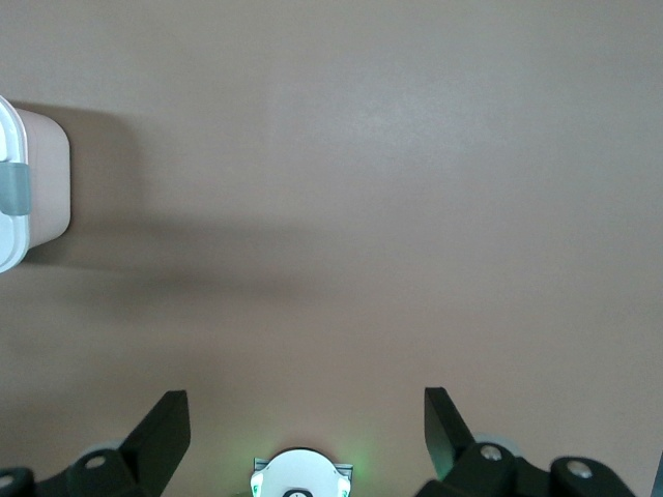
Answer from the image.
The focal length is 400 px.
Find the distance between the spot at (617,179) and the camera. (Unit: cm) Digits only.
64.4

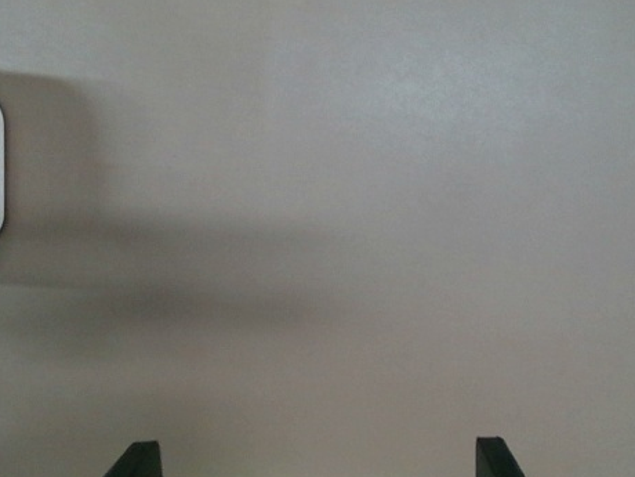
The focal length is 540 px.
Find the distance between the spot at (569,260) and the camera. (Unit: cm) Digits only.
65.3

